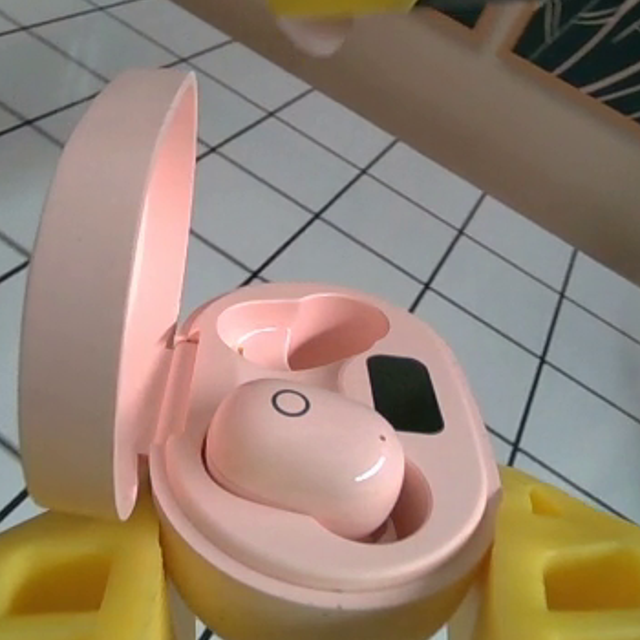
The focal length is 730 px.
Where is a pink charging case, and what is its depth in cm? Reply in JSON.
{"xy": [114, 331], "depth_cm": 6.3}
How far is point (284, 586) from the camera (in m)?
0.067
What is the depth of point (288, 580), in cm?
6.7
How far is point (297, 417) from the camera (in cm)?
7.5
